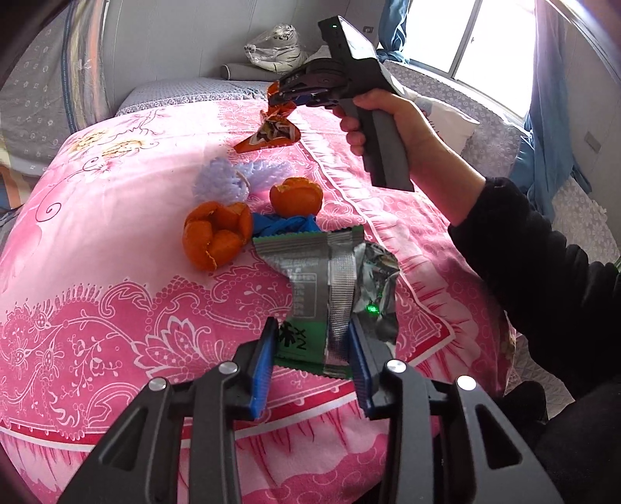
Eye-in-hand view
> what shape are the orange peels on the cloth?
rounded, like hollow cups
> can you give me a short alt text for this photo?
a gripper holds a green and silver wrapper over a pink patterned cloth while a person's hand holds another gripper device nearby.
> Of the two, the orange snack bag at pixel (271, 135) and the green-and-silver foil wrapper at pixel (330, 287), which one is farther back? Answer in a sentence.
Of the two, the orange snack bag at pixel (271, 135) and the green-and-silver foil wrapper at pixel (330, 287), the farther is the orange snack bag.
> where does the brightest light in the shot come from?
it comes from the window at the top right, which looks washed out to white.
